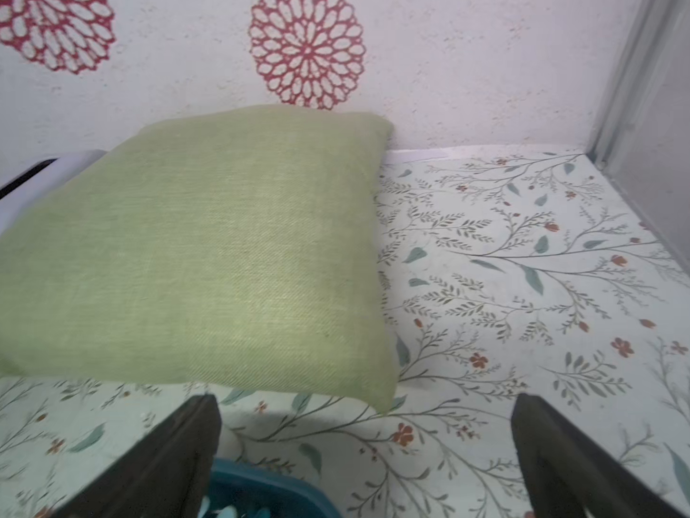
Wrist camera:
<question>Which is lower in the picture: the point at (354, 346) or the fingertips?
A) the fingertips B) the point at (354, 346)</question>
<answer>A</answer>
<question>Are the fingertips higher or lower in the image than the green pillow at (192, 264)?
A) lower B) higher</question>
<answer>A</answer>
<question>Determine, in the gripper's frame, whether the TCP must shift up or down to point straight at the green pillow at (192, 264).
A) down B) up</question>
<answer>A</answer>
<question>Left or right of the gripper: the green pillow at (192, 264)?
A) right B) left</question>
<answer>B</answer>
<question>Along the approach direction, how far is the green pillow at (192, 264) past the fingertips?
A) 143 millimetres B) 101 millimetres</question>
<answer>A</answer>
